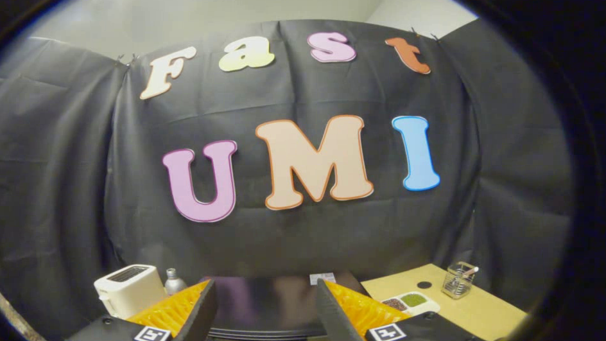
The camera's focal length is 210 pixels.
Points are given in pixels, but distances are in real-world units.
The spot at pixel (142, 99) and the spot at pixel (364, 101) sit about 927 mm from each other.
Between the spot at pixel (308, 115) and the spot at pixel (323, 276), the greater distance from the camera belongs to the spot at pixel (308, 115).
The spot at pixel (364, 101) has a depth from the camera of 713 mm.
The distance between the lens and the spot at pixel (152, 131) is 662 mm.
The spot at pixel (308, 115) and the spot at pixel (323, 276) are 550 mm apart.
